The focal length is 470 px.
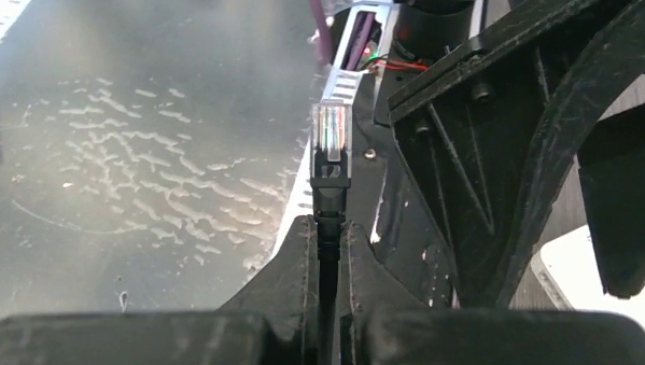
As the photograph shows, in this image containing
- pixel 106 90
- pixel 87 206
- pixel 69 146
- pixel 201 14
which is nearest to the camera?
pixel 87 206

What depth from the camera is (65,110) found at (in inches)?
16.70

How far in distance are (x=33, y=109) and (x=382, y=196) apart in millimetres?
323

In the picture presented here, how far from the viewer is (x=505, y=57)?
128mm

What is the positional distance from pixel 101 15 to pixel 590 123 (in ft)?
1.62

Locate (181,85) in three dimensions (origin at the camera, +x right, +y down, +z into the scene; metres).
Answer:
(-0.128, -0.089, 0.428)

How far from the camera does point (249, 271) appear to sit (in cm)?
33.8

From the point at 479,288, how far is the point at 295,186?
22.7 cm

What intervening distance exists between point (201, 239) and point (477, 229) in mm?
247

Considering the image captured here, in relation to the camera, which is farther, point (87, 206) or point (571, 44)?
point (87, 206)

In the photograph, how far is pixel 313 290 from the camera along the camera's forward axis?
0.09 metres

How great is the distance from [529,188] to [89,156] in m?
0.37

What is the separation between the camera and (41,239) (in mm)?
363

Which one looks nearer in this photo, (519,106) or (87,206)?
(519,106)

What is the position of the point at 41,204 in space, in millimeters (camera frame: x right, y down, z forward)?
(-223, 17, 378)

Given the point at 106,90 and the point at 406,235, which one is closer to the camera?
the point at 406,235

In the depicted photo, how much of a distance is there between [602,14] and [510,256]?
73 millimetres

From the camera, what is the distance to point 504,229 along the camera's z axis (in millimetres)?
144

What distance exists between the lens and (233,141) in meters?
0.40

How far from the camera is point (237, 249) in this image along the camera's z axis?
1.142ft

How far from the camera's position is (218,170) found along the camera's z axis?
38.1 cm

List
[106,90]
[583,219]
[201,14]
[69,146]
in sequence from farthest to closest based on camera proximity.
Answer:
[201,14] > [106,90] > [69,146] > [583,219]

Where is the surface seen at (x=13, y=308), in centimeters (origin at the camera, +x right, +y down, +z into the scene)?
(-21.9, 8.9, 33.8)
